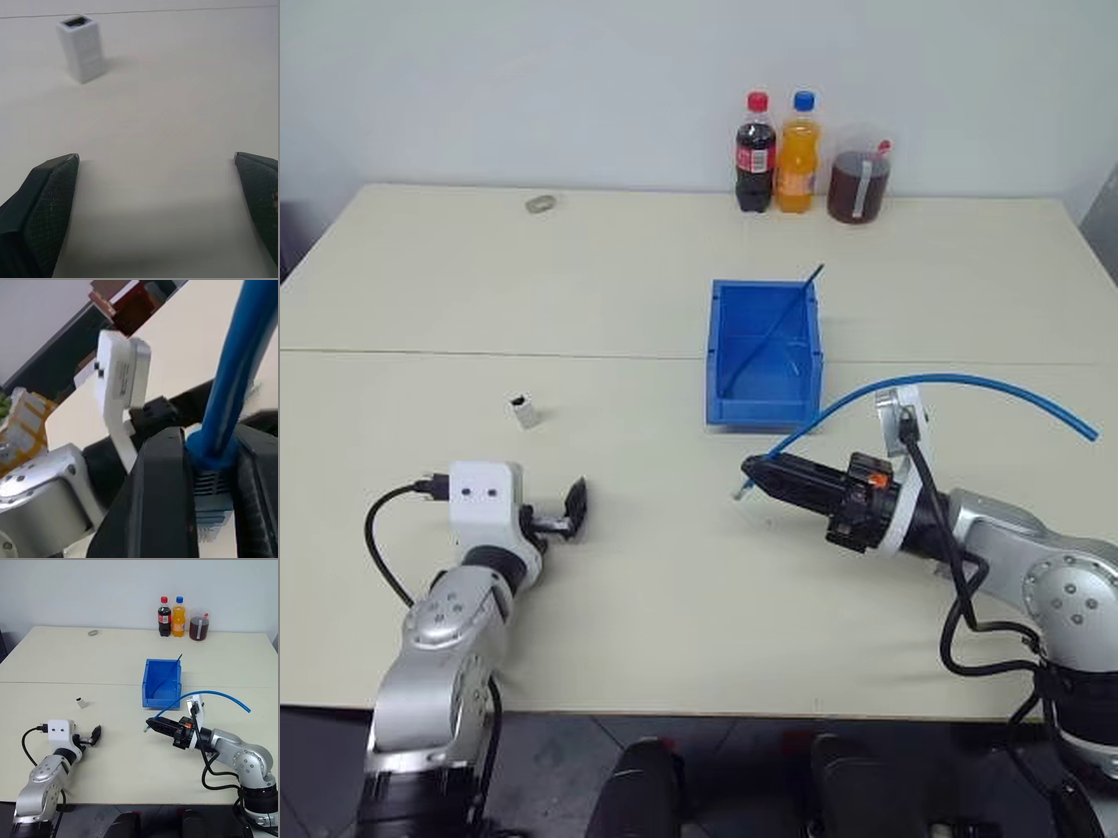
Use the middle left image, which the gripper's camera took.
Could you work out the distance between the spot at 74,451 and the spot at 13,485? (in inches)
1.6 in
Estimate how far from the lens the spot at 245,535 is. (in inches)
2.9 in
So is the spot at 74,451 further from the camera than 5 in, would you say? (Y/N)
Y
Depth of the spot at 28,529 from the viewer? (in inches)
10.7 in
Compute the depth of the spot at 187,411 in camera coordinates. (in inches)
12.9 in
